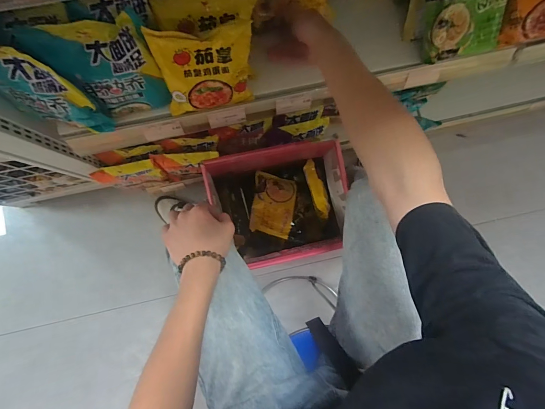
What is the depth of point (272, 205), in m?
0.755
